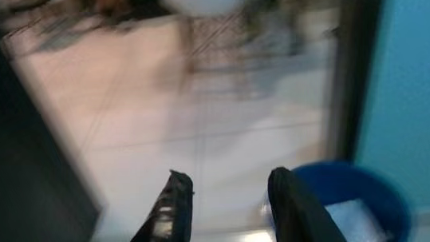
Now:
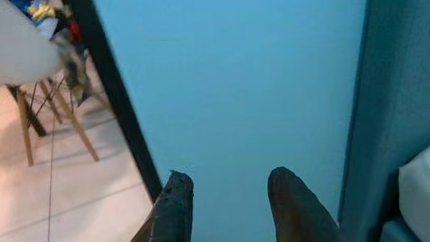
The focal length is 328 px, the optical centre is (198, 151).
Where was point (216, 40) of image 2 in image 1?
out of view
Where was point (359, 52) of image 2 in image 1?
out of view
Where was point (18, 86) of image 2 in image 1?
[195, 20]
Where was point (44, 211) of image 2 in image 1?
[196, 131]
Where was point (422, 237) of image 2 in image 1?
out of view
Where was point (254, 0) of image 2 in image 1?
out of view
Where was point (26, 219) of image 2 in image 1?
[180, 134]
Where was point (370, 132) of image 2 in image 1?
out of view
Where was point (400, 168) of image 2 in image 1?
out of view
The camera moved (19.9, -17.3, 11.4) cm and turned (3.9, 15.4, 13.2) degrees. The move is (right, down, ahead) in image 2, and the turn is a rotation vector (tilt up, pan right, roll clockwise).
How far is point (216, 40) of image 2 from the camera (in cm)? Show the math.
Match in image 1: out of view, so can't triangulate
Estimated depth ≈ 46.6 cm
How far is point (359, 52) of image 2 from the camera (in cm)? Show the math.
Match in image 1: out of view, so can't triangulate
Estimated depth ≈ 56.7 cm
